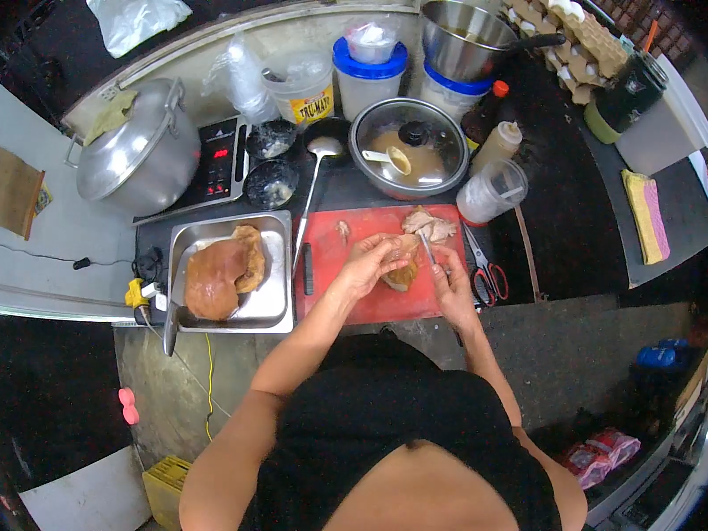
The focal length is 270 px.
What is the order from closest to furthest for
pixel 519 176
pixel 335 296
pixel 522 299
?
1. pixel 335 296
2. pixel 519 176
3. pixel 522 299

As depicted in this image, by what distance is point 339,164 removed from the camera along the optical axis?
0.65 metres

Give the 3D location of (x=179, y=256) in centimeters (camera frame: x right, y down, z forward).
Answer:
(-44.8, -2.7, 59.6)

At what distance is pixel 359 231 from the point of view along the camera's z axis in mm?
619

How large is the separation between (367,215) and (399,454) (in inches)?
20.15

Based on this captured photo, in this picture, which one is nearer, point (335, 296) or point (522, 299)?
point (335, 296)

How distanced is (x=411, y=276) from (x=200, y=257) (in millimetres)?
472

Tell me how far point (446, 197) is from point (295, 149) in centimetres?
38.0

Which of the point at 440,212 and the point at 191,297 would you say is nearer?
the point at 191,297

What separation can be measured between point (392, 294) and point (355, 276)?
22.3cm

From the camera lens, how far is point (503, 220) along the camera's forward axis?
625 millimetres

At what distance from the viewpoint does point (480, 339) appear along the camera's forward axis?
14.25 inches

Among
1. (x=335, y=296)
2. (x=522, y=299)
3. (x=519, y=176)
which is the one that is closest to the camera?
(x=335, y=296)

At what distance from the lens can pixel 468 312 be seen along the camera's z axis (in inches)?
14.54

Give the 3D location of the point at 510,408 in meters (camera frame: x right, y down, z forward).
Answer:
(0.251, 0.224, 0.335)

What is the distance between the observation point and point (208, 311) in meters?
0.53

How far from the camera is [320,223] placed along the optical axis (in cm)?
61.5

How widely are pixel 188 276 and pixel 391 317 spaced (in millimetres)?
472

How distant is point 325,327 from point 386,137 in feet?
1.84

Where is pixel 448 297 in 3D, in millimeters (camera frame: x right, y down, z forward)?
(137, 46, 376)

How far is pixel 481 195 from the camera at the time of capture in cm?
49.2

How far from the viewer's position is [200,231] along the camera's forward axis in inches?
24.28
